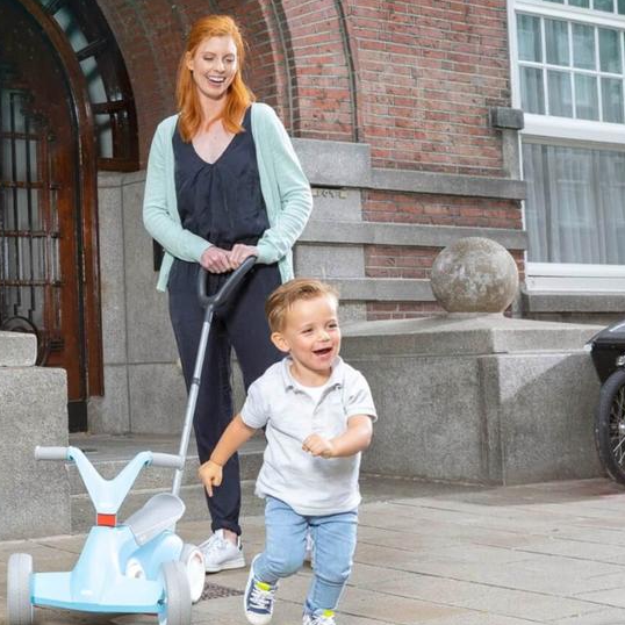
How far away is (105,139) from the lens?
9.88 m

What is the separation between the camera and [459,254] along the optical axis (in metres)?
8.49

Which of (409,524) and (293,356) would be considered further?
(409,524)

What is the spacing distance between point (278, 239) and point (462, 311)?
375 centimetres

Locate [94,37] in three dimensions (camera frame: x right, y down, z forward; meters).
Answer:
(-1.61, -2.04, 9.86)

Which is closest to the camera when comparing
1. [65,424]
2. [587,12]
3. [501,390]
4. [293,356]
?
[293,356]

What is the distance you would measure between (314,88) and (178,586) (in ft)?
20.1

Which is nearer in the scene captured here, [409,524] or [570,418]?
[409,524]

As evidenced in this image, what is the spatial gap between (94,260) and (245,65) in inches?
70.5

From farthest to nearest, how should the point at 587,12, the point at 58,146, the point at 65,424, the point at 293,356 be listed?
the point at 587,12
the point at 58,146
the point at 65,424
the point at 293,356

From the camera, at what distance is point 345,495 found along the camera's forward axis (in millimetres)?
3887

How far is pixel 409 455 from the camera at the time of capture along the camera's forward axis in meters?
8.16

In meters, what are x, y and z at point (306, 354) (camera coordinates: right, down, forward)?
(-0.02, 0.12, 3.81)

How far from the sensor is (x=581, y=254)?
37.7ft

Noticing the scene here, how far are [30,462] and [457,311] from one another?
3.49 m

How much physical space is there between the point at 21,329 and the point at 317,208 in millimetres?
2261

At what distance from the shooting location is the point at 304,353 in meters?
3.81

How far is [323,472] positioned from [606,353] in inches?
168

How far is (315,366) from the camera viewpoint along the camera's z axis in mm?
3822

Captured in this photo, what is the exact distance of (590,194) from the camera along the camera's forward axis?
38.3ft

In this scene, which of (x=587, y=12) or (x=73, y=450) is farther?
(x=587, y=12)

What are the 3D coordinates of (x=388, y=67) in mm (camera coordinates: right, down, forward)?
(562, -1808, 9882)

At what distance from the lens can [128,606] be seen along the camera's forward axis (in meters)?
3.92
